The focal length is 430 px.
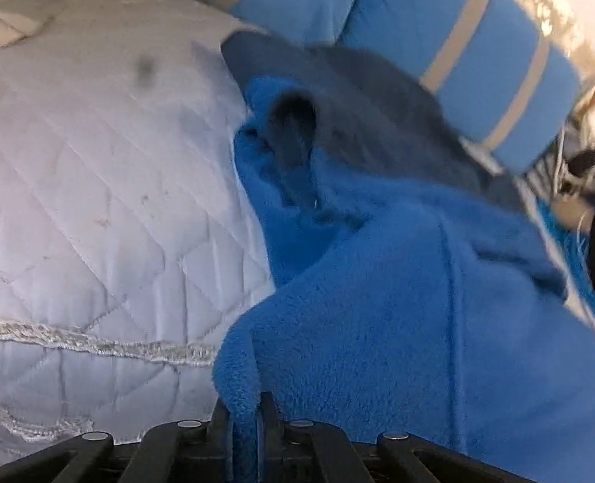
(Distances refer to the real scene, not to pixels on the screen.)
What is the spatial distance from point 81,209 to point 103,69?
0.177m

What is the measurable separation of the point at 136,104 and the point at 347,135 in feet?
0.565

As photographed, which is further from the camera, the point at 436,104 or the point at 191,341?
the point at 436,104

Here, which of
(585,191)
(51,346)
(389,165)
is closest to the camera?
(51,346)

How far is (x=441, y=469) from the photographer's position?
7.9 centimetres

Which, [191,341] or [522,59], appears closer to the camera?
[191,341]

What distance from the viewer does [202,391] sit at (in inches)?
8.97

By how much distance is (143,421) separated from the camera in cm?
21.3

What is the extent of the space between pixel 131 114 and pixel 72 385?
0.698 ft

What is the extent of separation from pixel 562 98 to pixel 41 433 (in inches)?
43.39

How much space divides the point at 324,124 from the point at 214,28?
328 millimetres

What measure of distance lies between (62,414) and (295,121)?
0.257 meters

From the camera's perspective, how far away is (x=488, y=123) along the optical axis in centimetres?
82.7

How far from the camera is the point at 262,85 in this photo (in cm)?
38.8

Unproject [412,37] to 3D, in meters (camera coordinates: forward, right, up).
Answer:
(0.686, 0.208, 0.363)

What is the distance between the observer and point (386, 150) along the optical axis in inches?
15.99

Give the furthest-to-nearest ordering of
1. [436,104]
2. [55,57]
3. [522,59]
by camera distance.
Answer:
[522,59] > [436,104] > [55,57]

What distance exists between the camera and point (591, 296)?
788 millimetres

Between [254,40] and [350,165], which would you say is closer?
[350,165]

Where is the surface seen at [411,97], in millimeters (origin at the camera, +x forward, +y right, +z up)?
(604, 171, 217)

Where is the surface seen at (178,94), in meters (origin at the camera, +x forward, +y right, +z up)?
(0.370, -0.104, 0.138)

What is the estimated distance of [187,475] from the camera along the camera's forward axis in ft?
0.275

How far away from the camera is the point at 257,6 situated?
58.4 centimetres
